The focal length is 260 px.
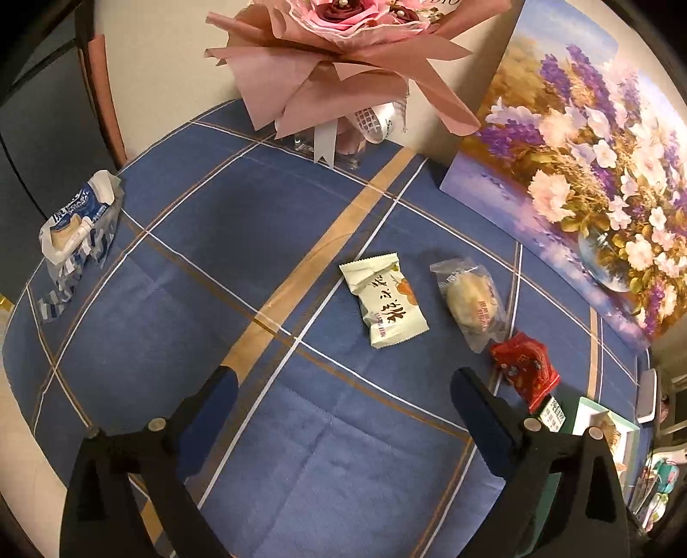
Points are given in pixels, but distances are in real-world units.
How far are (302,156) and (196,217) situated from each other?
17.7cm

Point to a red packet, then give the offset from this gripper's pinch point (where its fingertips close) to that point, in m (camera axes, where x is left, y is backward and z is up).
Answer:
[526, 369], offset (-0.182, -0.076, -0.040)

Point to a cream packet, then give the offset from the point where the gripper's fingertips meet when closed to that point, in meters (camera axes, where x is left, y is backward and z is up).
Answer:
[384, 303], offset (-0.039, -0.108, 0.027)

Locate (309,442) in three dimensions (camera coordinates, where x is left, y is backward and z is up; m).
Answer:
(0.027, -0.191, -0.121)

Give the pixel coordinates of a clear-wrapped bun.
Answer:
[470,301]

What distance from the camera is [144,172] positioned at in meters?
0.305

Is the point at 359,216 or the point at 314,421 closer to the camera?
the point at 314,421

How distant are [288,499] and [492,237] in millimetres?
401

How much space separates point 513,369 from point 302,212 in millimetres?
292

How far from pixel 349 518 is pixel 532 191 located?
444 mm

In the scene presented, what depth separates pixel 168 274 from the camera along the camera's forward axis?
0.237 metres

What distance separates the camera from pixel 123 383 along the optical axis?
0.585 feet

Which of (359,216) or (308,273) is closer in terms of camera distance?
(308,273)

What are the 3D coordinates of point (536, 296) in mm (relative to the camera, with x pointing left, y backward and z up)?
(-273, -299, -3)

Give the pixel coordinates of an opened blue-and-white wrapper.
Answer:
[77, 228]

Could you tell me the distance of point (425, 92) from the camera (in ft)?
0.627

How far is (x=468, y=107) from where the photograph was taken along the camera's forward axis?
299 millimetres

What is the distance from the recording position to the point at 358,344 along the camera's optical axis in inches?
9.28

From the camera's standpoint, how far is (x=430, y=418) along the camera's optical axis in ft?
0.697

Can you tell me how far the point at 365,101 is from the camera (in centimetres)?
18.5

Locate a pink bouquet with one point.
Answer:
(344, 52)
